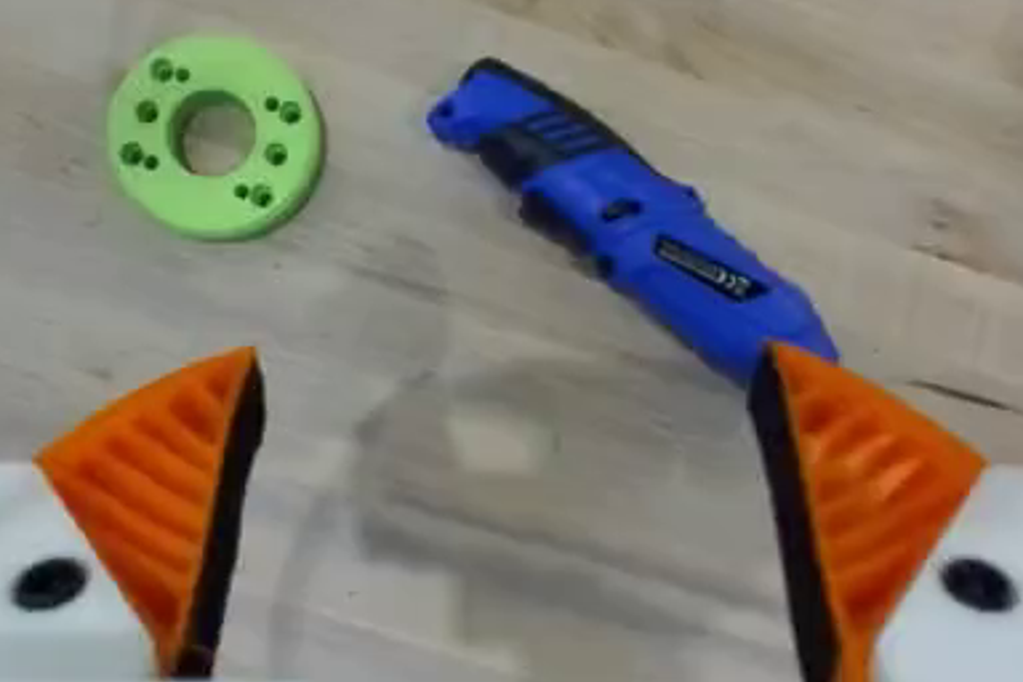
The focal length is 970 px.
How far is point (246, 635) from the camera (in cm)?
42.3
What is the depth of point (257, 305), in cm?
43.1
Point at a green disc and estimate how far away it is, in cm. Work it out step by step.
Location: (203, 70)
Opposite edges: (110, 138), (321, 138)
Apparent size = 321 - 110 = 211 px
Physical size ≈ 8.8 cm
Depth = focal length * physical size / apparent size = 970 * 8.8 / 211 = 40.5 cm
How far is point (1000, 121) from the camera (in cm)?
46.0
